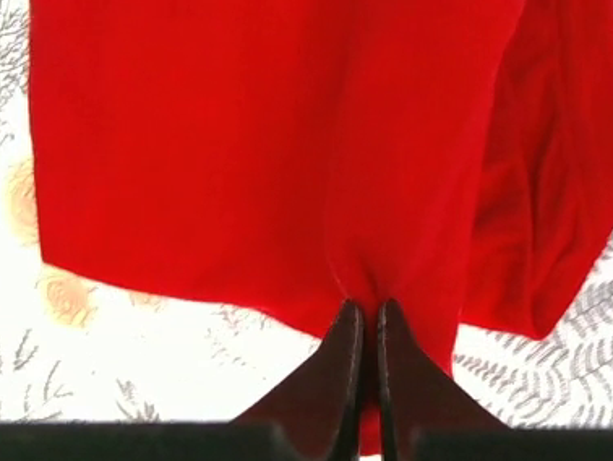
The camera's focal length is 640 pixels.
<question>How much distance separates the camera from pixel (55, 177) (metres)? Leave out the unit.</question>
<answer>0.251</answer>
<question>whether pixel (535, 146) is farther from the viewer than pixel (402, 56)
Reply YES or NO.</question>
<answer>YES</answer>
<question>As seen in the photo, which lies farther from the camera: pixel (305, 52) or pixel (424, 93)?</question>
<answer>pixel (305, 52)</answer>
<question>Would you say pixel (77, 43) lies more than 0.1 metres from where the camera is? Reply YES or NO.</question>
<answer>YES</answer>
<question>I'd like to know the distance between pixel (260, 206) and pixel (77, 43). I need it in metres. Leave out the unit.</question>
<answer>0.086</answer>
<question>Along the viewing direction, how far away is pixel (260, 206) (metres)? Leave out the unit.</question>
<answer>0.231</answer>
